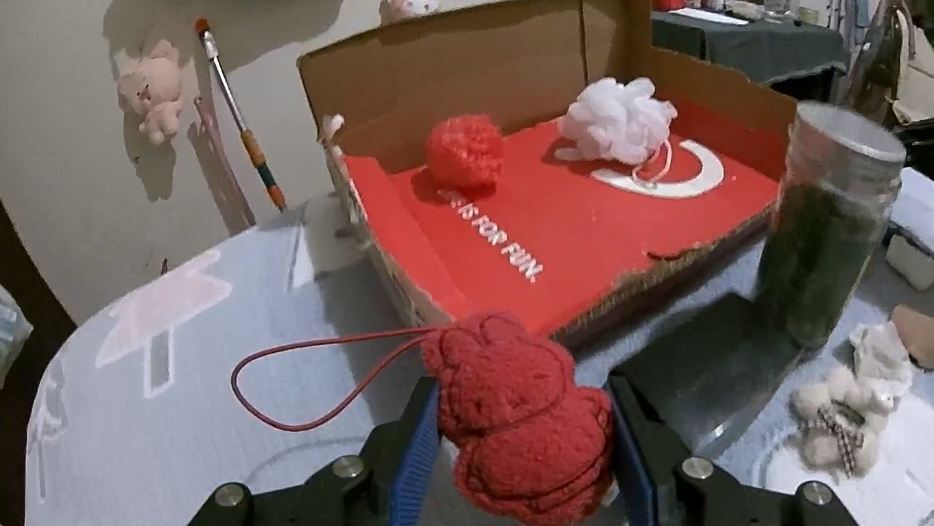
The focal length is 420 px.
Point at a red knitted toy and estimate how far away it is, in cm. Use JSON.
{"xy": [533, 435], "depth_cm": 9.4}
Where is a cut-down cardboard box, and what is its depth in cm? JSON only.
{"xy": [568, 249], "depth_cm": 27.0}
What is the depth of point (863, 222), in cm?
13.4
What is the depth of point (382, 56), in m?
0.301
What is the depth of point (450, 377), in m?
0.110
